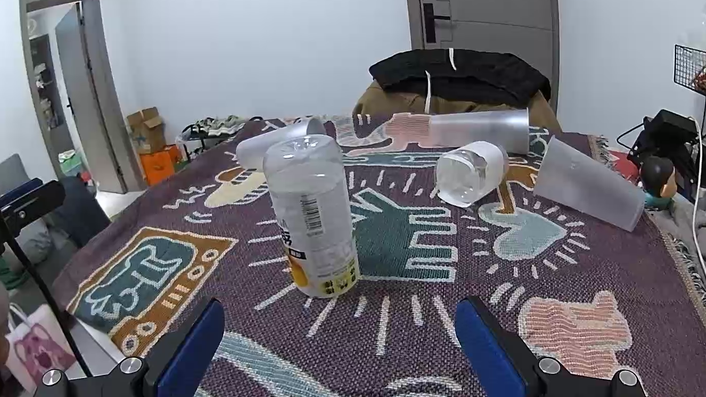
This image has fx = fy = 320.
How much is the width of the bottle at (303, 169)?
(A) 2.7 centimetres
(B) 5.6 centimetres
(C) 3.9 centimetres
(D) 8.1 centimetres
B
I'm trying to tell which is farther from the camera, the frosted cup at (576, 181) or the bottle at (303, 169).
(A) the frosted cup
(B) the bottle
A
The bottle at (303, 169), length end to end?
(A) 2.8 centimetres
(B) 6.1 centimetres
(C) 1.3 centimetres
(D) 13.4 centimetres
D
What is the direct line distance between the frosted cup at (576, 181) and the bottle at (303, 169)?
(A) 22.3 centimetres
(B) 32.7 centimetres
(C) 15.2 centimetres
B
